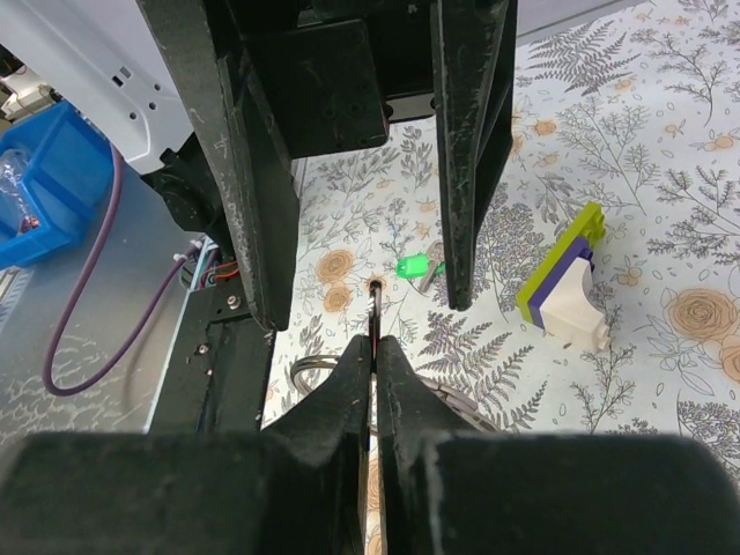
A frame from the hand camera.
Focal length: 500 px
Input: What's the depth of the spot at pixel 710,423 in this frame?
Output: 28.2 cm.
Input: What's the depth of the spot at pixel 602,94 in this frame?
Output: 46.9 cm.
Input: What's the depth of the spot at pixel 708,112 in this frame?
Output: 40.6 cm.
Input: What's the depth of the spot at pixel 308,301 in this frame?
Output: 47.4 cm.
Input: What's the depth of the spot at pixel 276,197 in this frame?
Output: 15.7 cm.
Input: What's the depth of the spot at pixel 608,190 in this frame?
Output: 40.4 cm.
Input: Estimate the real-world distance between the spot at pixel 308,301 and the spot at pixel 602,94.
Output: 34.1 cm.
